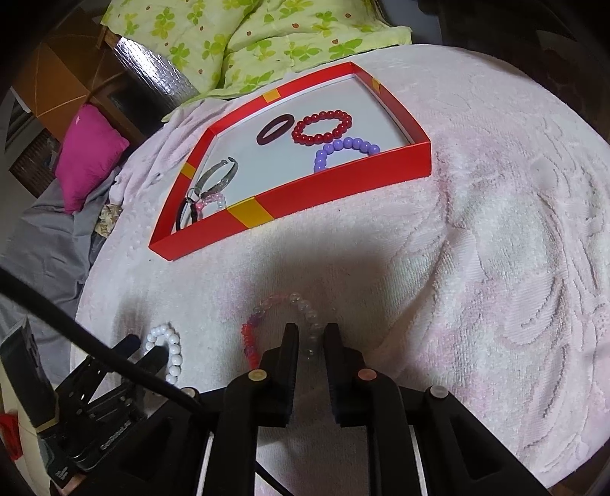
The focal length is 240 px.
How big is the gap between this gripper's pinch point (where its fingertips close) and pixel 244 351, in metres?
0.047

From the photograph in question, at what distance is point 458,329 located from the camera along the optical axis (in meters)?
0.096

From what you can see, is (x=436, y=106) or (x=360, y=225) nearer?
(x=360, y=225)

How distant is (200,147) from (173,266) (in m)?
0.210

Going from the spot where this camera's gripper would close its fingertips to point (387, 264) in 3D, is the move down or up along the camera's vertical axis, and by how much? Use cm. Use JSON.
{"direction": "up", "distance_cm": 3.9}

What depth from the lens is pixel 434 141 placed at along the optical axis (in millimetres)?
160

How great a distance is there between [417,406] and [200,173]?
35.1cm

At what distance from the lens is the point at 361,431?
0.310 ft

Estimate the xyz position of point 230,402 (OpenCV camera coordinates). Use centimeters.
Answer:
(-2.5, 4.3, 6.3)

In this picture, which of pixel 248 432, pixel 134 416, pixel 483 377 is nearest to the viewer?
pixel 248 432

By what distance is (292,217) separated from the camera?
0.173 metres

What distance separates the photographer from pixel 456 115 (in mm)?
163

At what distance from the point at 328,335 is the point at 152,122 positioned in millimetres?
1161

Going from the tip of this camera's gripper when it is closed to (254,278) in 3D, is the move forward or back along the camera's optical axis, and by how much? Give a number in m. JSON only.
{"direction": "forward", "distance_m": 0.034}

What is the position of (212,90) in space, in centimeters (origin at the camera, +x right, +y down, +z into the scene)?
(-29.2, -53.7, 51.0)

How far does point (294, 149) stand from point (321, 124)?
0.148 ft

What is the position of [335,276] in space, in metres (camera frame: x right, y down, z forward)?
(0.015, 0.005, 0.138)

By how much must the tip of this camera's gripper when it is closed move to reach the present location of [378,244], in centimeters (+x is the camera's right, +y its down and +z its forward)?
(4.0, -5.1, 0.6)

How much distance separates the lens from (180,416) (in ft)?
0.186

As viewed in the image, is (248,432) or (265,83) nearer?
(248,432)

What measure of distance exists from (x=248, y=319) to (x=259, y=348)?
0.074 feet

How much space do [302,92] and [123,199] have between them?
0.629m

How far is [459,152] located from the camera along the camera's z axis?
14.5cm

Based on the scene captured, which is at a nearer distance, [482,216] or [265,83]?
[482,216]

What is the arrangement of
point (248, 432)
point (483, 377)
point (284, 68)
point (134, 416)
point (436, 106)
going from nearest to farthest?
point (248, 432)
point (483, 377)
point (134, 416)
point (436, 106)
point (284, 68)

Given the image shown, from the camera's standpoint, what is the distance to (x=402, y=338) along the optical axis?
0.100 metres

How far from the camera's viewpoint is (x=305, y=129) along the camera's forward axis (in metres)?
0.223
